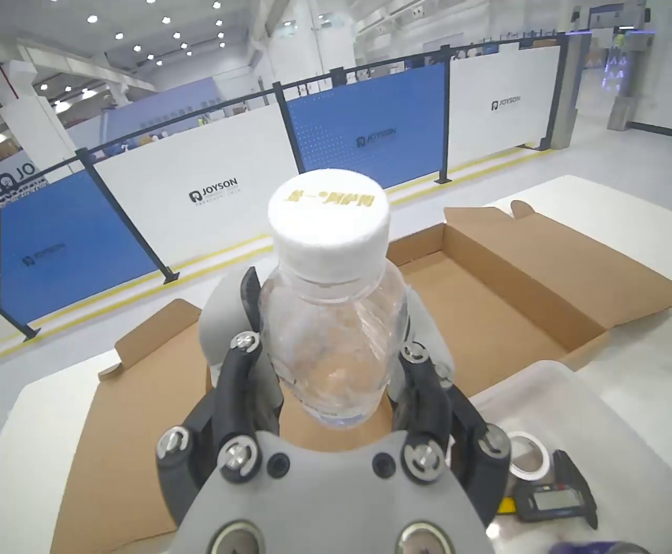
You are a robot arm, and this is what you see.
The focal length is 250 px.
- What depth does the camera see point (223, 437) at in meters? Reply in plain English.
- The depth is 0.07 m.
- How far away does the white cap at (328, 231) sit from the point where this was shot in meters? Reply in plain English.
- Somewhere near 0.07 m.
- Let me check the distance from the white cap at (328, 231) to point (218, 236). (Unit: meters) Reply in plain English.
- ~2.56 m
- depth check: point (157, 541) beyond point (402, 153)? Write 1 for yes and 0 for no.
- 0
